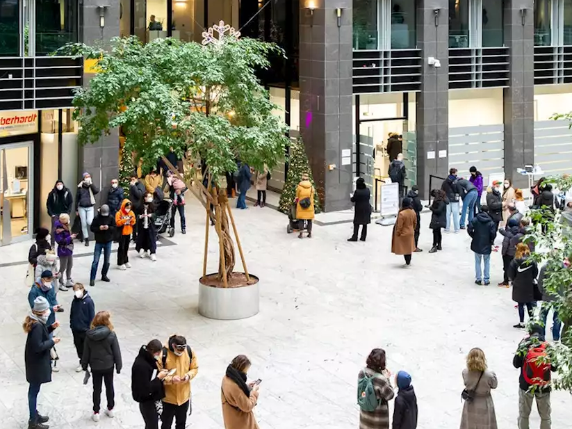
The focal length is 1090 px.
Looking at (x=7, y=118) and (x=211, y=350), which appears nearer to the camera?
(x=211, y=350)

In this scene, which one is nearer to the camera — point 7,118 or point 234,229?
point 234,229

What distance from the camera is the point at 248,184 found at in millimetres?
30914

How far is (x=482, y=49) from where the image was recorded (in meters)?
33.0

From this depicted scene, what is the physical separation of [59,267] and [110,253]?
272 centimetres

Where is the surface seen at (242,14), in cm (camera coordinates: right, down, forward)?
(-137, -635, 3458)

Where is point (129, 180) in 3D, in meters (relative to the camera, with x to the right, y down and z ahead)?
(-3.91, -0.85, 27.35)

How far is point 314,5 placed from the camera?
30509 millimetres

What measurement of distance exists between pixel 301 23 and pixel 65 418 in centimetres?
1819

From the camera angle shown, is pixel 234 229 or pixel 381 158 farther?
pixel 381 158

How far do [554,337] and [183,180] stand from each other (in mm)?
7236

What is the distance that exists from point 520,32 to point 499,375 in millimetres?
18604

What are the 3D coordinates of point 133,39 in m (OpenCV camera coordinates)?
(-2.88, -3.30, 20.59)

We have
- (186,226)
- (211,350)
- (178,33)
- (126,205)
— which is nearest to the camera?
(211,350)

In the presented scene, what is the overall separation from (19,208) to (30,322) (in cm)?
1285

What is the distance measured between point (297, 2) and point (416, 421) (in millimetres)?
20210

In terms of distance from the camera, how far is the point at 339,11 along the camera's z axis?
30.3 meters

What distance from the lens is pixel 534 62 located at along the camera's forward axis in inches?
1337

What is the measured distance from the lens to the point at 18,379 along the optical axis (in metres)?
17.0

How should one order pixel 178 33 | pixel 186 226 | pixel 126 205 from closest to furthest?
pixel 126 205 < pixel 186 226 < pixel 178 33

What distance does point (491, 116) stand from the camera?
33.8 m

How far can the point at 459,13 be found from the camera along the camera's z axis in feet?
107

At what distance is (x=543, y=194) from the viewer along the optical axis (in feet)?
84.9
